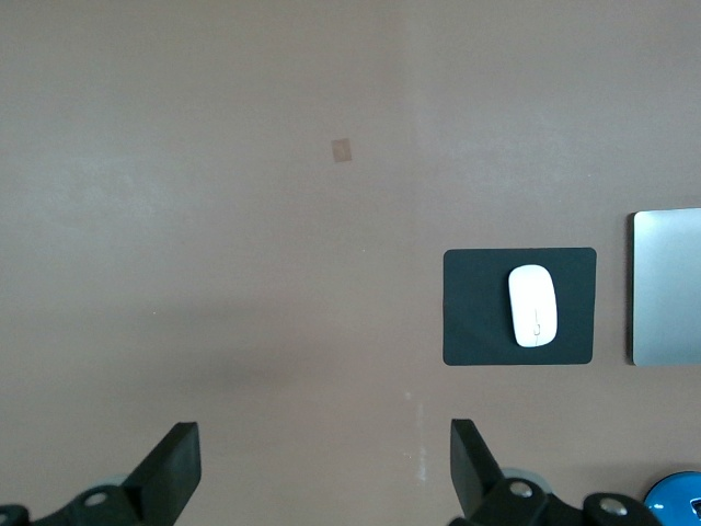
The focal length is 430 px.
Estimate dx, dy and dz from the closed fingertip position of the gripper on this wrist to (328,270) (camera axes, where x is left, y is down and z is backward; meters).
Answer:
(0.025, -0.059, -0.418)

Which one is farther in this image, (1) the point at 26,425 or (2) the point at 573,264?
(1) the point at 26,425

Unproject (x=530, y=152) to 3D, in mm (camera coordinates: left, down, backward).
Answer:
(-232, -151, -555)

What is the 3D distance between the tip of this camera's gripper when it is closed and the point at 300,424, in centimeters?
47.9

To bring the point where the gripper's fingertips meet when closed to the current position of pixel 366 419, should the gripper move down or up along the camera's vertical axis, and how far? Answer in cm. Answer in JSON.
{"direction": "down", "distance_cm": 15.4}

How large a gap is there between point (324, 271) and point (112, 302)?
0.306m

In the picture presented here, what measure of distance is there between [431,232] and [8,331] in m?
0.619

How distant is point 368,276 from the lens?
1.908 ft

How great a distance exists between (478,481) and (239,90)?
56.2 centimetres

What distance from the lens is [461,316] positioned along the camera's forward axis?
1.917 feet

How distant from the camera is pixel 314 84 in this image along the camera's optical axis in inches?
21.78

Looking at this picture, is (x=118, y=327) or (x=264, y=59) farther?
(x=118, y=327)

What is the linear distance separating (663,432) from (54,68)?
3.195ft

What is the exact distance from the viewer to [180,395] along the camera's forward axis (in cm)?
61.0

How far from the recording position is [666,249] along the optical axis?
559 millimetres

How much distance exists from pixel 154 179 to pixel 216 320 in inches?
8.29

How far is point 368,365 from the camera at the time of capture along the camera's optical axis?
59.6 centimetres

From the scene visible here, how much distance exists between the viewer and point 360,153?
562 millimetres

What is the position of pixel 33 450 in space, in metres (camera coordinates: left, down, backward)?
(0.477, 0.273, -0.628)

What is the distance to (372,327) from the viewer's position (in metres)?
0.590

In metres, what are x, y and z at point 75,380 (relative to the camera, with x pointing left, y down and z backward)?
(0.406, 0.165, -0.613)

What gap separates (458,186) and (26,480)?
2.506ft

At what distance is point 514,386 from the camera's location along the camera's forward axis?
0.594 meters

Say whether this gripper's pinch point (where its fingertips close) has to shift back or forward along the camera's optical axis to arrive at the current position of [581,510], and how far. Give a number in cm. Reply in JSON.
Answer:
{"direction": "back", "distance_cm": 6.2}
